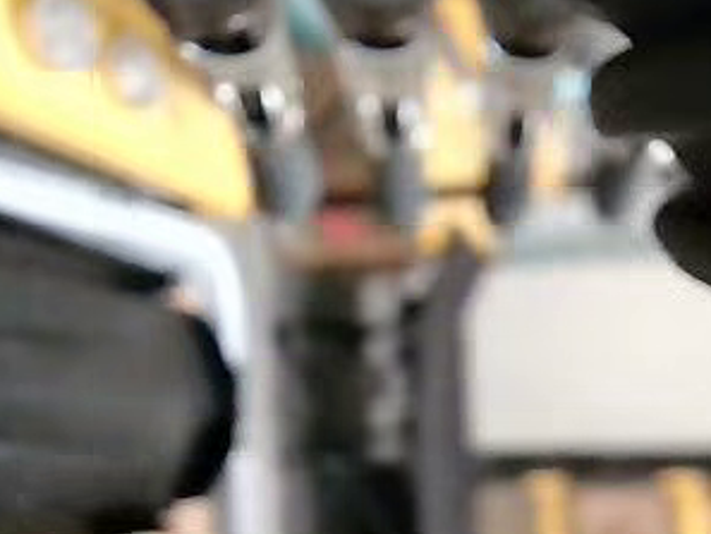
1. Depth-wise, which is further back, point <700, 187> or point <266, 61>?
point <266, 61>
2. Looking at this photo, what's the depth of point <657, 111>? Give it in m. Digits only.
0.06
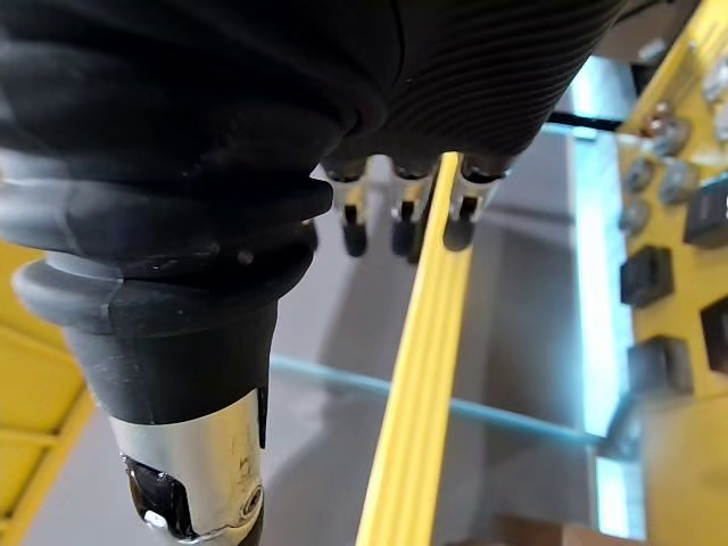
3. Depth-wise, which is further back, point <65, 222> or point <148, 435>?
point <148, 435>
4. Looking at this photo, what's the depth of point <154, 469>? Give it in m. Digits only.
0.08
